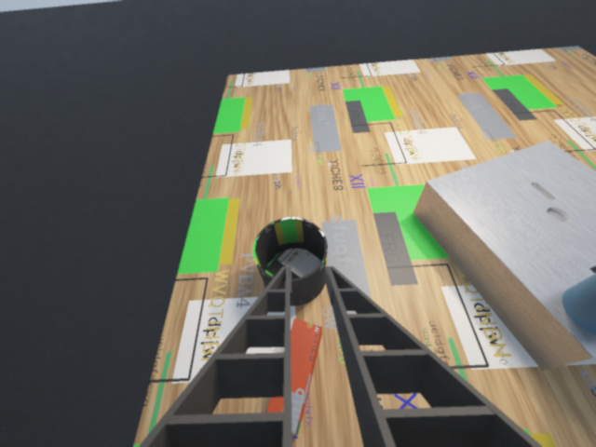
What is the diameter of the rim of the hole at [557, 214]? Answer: 0.8 inches.
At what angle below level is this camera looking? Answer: 53°.
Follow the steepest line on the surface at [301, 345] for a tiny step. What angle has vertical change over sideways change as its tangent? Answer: 0°.
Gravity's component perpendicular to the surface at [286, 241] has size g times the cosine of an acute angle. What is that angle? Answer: 90°.
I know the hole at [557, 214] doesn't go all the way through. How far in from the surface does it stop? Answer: 0.2 inches.
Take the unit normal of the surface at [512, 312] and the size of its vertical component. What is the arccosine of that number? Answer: 90°.
